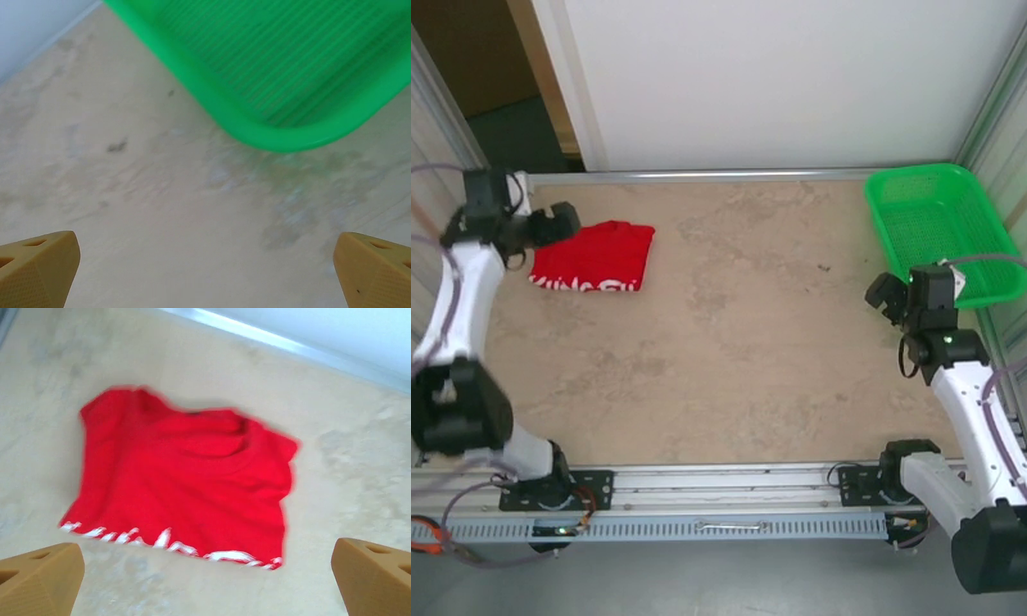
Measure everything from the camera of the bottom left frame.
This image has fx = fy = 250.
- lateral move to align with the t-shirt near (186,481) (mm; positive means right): -20
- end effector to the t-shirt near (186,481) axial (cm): 16.7
